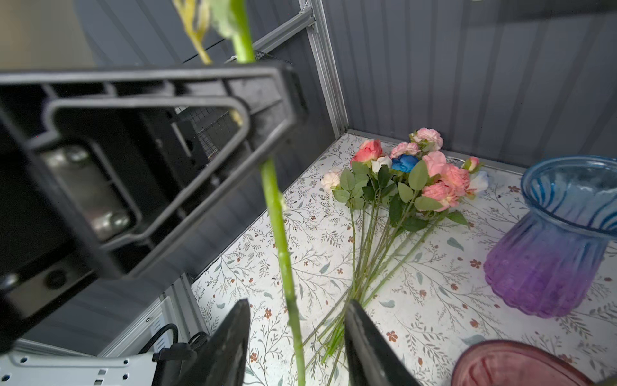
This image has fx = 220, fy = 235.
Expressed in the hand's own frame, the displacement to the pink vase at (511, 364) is 6.9 inches right, 4.3 inches down and 1.3 inches forward.
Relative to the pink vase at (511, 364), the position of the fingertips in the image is higher.
